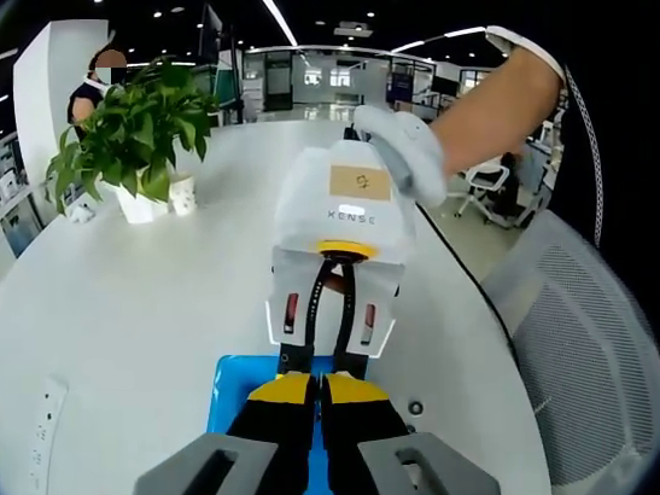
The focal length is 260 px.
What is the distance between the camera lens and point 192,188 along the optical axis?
0.46 m

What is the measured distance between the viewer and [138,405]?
170 millimetres

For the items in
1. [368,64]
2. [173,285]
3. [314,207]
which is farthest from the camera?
[368,64]

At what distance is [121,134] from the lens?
0.917ft

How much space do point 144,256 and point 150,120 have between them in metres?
0.23

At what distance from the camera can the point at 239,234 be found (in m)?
0.42

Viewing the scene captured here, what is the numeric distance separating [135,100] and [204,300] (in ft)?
1.29

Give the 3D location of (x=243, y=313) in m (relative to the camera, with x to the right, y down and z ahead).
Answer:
(-0.105, 0.079, 0.290)

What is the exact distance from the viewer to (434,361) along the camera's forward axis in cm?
24.6

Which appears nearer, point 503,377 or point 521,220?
point 503,377

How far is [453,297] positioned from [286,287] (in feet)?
0.86

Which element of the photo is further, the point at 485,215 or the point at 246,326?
the point at 485,215

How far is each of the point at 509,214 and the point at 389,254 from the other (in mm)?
2551

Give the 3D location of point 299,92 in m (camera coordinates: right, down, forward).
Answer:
(-0.657, -3.658, 5.180)

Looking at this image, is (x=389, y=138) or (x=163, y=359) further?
(x=163, y=359)

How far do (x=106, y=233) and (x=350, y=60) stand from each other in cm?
621.3

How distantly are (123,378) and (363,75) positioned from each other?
251.12 inches

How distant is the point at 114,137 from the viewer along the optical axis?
10.80 inches

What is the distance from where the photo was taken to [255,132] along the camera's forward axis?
1.18 meters

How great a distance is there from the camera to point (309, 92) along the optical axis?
5177 millimetres

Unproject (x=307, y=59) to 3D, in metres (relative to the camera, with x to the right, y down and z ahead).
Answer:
(-0.464, -4.404, 4.776)

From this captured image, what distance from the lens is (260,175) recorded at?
650 millimetres

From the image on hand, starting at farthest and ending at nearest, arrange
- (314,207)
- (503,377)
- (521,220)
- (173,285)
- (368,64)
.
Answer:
(368,64) > (521,220) > (173,285) > (503,377) > (314,207)
